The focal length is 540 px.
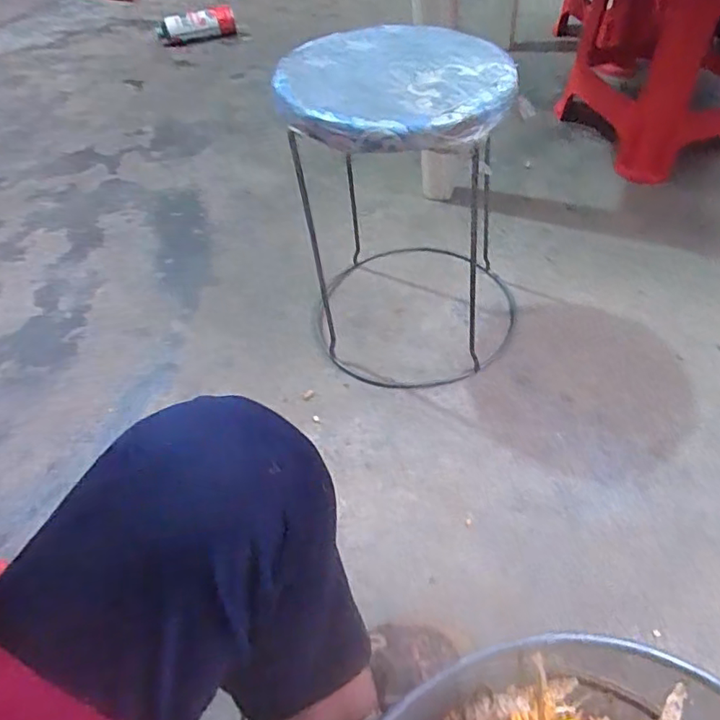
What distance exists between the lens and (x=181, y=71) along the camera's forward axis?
1754 mm

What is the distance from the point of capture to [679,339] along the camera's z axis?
90.3 cm

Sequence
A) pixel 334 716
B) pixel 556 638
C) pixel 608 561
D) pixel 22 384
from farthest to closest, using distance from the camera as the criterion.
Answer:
pixel 22 384 → pixel 608 561 → pixel 334 716 → pixel 556 638

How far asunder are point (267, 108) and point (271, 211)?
0.483 metres

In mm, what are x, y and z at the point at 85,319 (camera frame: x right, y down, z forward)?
(-489, -79, 1062)

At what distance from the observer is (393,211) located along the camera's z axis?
1.193 meters

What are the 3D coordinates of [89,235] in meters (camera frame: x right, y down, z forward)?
(-0.572, -0.274, 1.243)

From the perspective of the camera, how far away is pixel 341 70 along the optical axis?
26.41 inches

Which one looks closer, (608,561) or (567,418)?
(608,561)

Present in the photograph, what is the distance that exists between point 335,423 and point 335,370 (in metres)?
0.100

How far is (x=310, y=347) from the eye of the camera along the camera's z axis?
0.938m

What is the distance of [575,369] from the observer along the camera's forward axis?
2.856 ft

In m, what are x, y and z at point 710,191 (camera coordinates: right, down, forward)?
(0.780, -0.375, 1.089)

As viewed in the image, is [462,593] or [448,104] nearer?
[448,104]

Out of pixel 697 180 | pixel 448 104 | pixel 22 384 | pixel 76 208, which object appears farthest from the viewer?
pixel 76 208

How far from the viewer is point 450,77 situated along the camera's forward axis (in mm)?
641

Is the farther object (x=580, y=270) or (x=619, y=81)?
(x=619, y=81)

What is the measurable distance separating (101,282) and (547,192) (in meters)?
0.952

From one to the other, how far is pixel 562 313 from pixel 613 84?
836 mm

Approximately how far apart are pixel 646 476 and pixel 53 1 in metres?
2.502

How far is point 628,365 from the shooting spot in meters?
0.878

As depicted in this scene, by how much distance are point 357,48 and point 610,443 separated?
25.78 inches

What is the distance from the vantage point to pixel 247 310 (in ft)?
3.382
